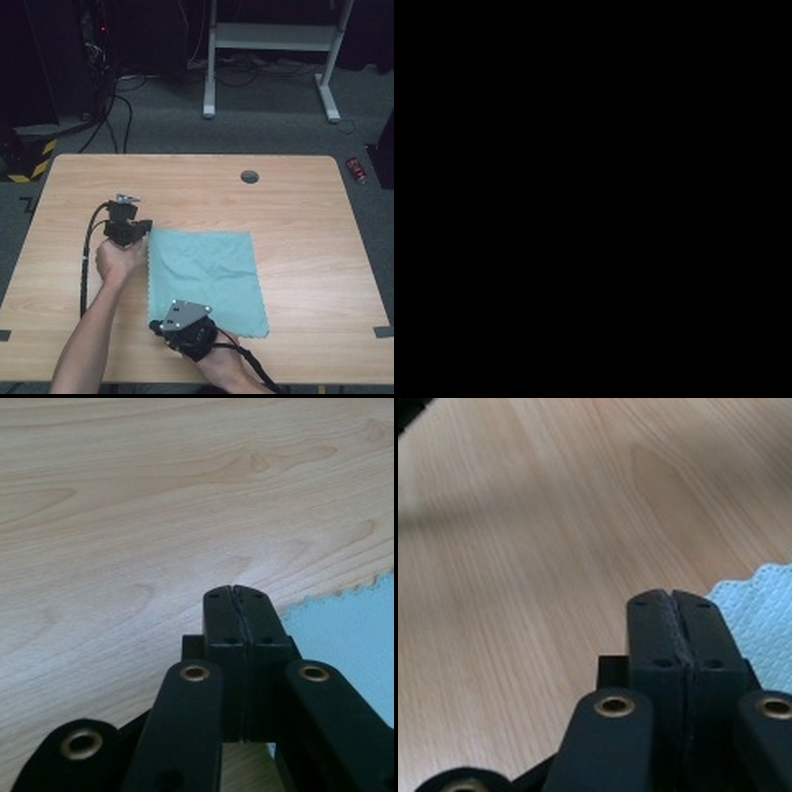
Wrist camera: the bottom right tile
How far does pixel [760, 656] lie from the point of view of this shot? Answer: 15.8 cm
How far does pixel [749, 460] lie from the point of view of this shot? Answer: 23.2 cm
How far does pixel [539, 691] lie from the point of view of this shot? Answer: 15.9 cm
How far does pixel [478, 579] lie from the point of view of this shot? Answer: 18.9 cm
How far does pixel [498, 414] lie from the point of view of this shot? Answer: 25.5 cm
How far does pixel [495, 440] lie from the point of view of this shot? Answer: 24.1 cm
